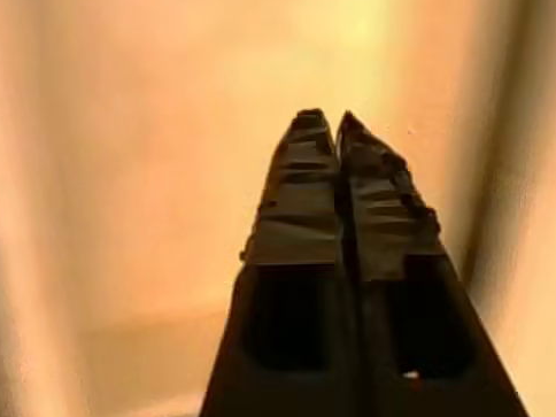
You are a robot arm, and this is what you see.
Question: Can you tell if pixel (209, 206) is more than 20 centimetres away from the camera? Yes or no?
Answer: yes

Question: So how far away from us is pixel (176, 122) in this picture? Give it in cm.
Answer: 36 centimetres

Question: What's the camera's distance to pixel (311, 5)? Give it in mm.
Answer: 348 millimetres

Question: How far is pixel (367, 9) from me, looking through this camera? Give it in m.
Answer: 0.36 metres

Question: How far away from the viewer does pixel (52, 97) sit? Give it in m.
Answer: 0.33 metres

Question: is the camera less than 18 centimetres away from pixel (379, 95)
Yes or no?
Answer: no

